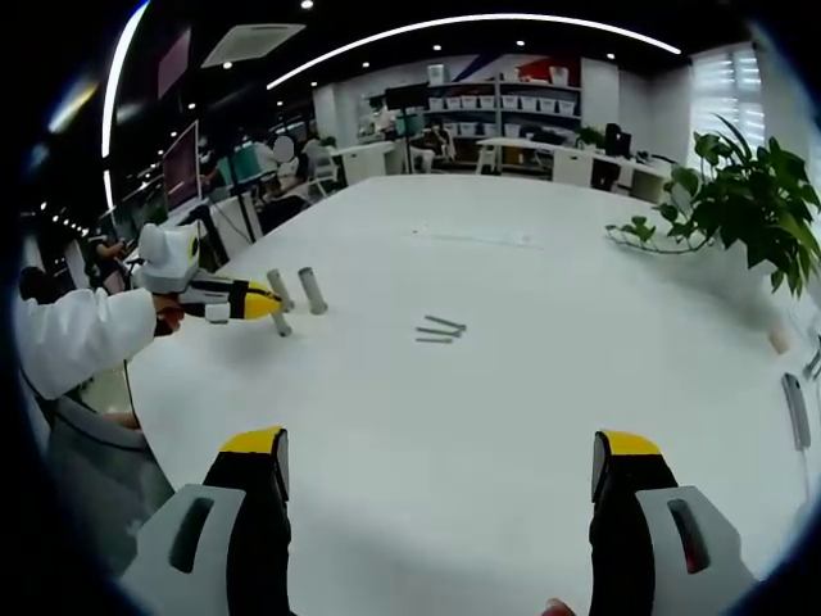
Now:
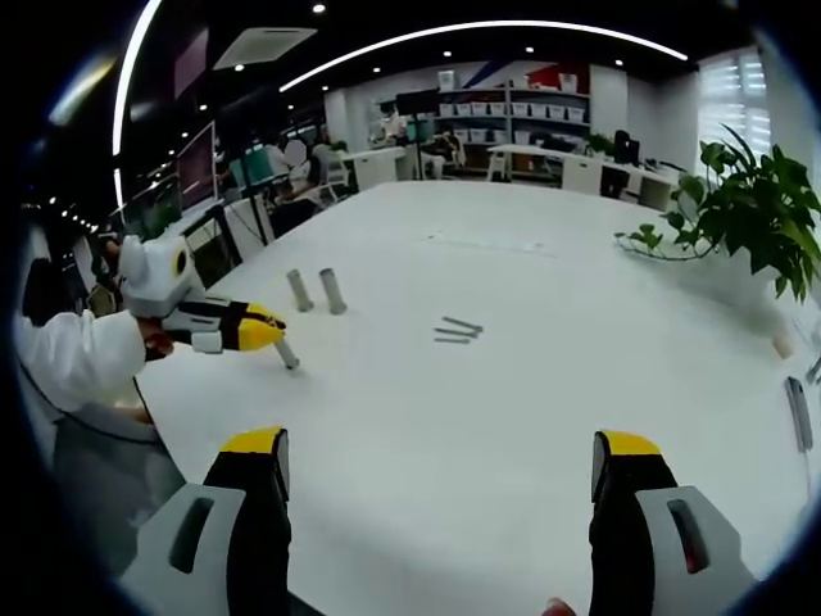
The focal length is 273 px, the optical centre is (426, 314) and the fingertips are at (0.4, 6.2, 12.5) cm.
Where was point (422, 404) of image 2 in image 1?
[405, 407]
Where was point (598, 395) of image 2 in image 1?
[591, 394]
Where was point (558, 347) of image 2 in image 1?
[548, 344]
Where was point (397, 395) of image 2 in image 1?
[379, 397]
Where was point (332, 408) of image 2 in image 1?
[317, 409]
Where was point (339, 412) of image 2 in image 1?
[323, 413]
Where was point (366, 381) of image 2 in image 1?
[349, 382]
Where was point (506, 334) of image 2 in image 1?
[493, 330]
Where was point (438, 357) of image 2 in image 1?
[424, 356]
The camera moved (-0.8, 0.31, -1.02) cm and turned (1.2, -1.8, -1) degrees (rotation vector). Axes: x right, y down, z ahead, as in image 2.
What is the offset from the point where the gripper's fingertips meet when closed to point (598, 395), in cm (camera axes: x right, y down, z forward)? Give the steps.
In image 1: (591, 394)
Lens distortion: too large to triangulate
Depth by eye ≈ 22.7 cm
Right of the camera ≈ 17.3 cm
Down from the camera ≈ 8.2 cm
From the fingertips = (right, down, depth) - fingertips = (17.3, 8.2, 22.7) - (0.4, 6.2, 12.5) = (16.9, 2.0, 10.2) cm
Would the fingertips close on that exact spot? no
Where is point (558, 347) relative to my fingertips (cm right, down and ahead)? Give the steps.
In image 1: (548, 344)
Lens distortion: small
With the camera's turn undone = (548, 344) rotated by (-1.2, 1.8, 1) degrees = (558, 353)
Shift in y = 353 - 347 = 6 px, too small to triangulate
Depth by eye ≈ 28.6 cm
Right of the camera ≈ 15.1 cm
Down from the camera ≈ 3.7 cm
From the fingertips = (right, down, depth) - fingertips = (15.1, 3.7, 28.6) - (0.4, 6.2, 12.5) = (14.7, -2.5, 16.1) cm
Would the fingertips close on that exact spot? no
